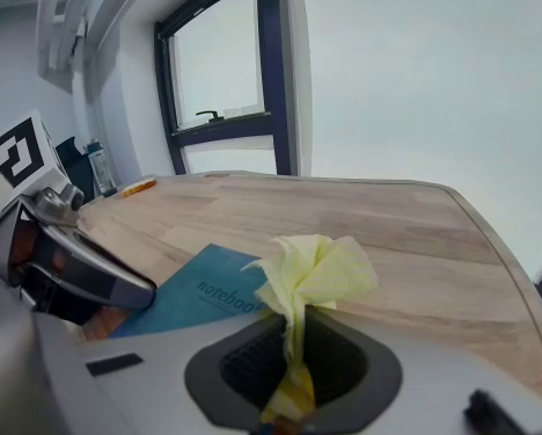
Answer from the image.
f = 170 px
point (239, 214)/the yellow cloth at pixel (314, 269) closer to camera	yellow cloth at pixel (314, 269)
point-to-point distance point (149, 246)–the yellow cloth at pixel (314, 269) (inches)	10.0
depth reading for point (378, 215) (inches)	8.9
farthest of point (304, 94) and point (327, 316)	point (304, 94)
